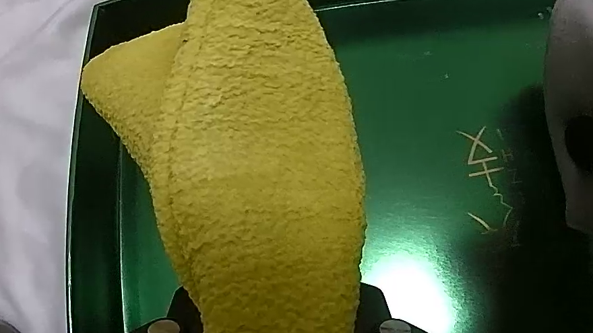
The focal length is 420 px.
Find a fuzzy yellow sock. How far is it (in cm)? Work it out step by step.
Pixel: (228, 104)
Opposite edges: (162, 239), (362, 182)
Apparent size = √((362 - 162)² + (239 - 182)²) = 208 px
True size ≈ 3.9 cm
Distance from the camera = focal length × true size / apparent size = 420 × 3.9 / 208 = 7.9 cm
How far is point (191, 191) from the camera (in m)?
0.071
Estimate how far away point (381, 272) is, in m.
0.130
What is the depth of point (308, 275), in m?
0.070
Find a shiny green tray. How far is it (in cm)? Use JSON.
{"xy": [438, 34], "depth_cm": 16.9}
